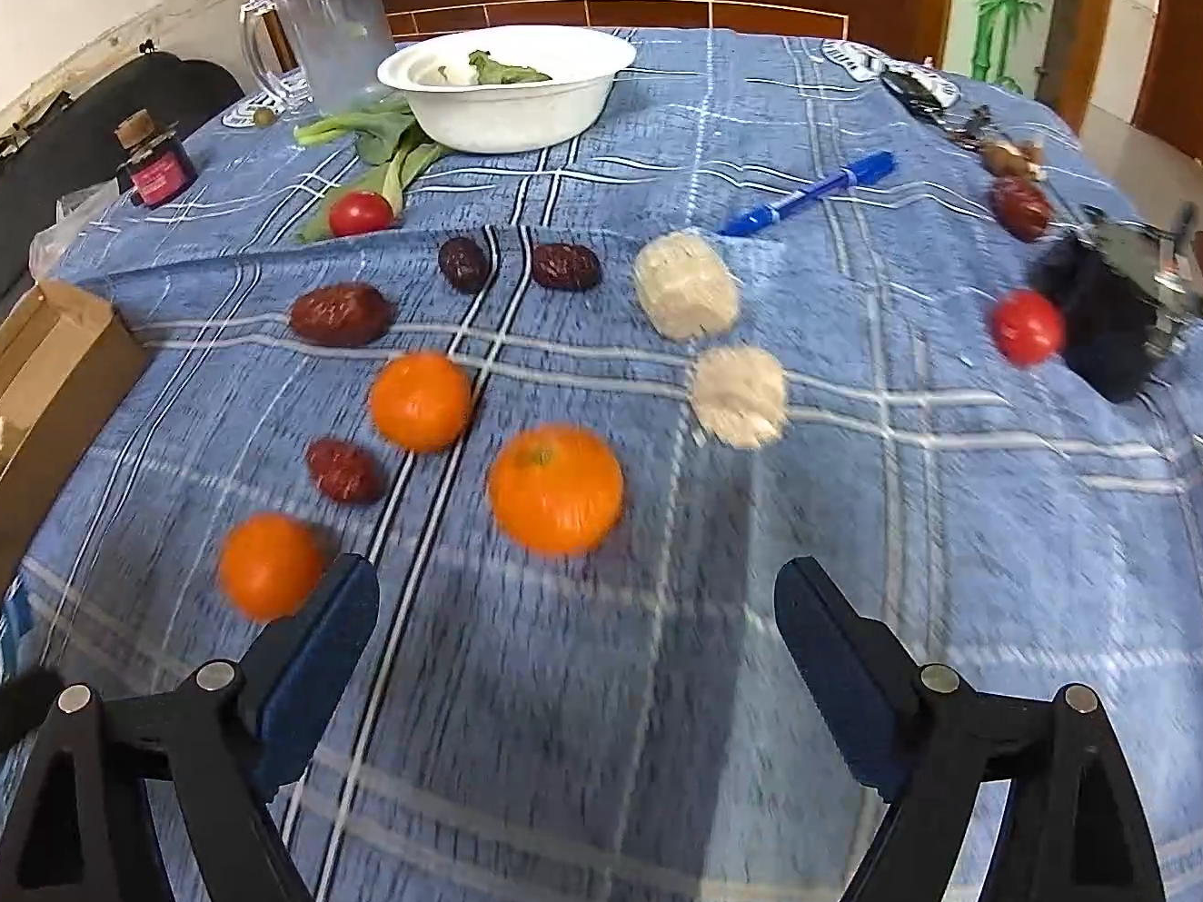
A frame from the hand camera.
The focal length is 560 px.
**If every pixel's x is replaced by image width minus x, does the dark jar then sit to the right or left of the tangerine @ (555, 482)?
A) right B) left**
A) right

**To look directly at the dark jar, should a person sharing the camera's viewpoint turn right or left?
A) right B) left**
B) left

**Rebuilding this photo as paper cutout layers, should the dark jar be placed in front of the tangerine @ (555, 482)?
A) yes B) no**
B) no

